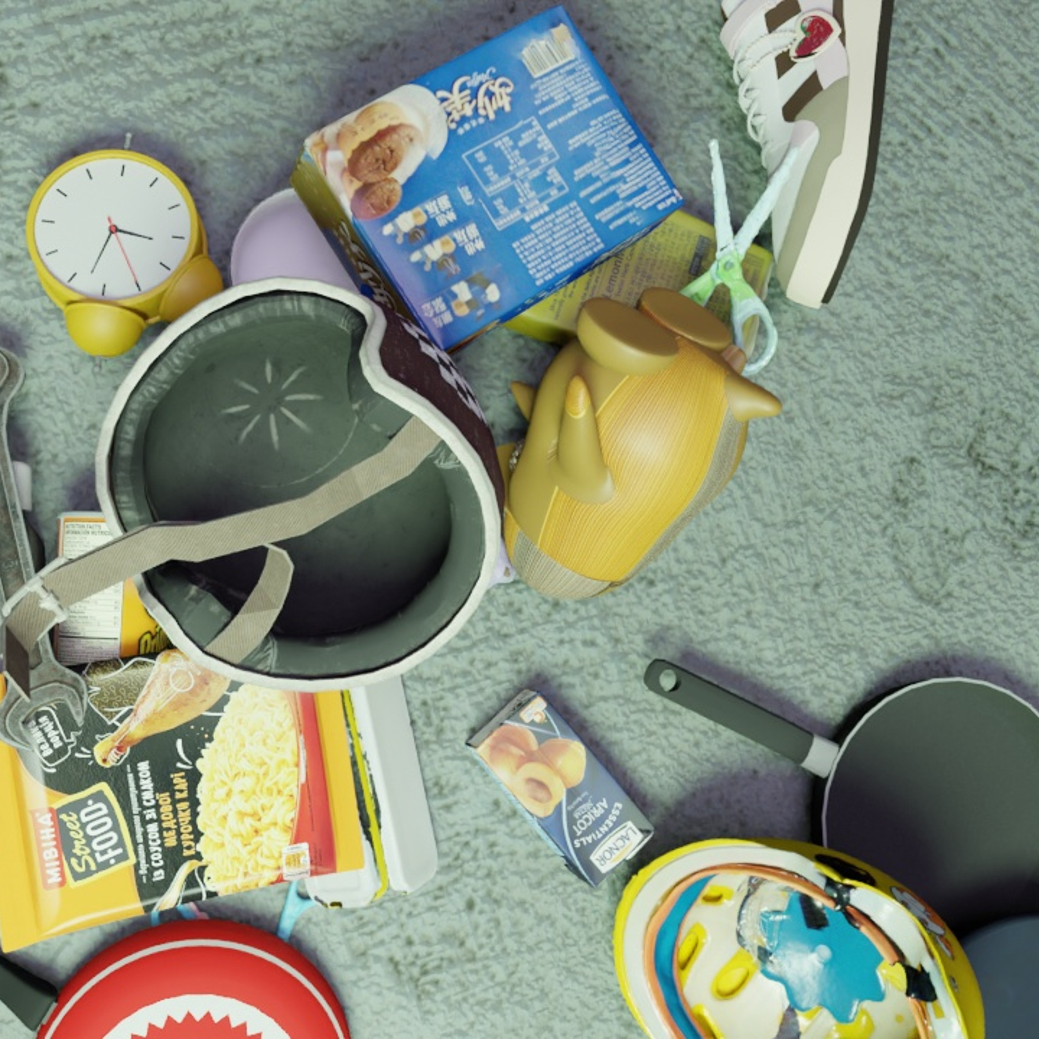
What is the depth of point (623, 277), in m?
0.921
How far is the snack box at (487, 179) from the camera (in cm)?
85.6
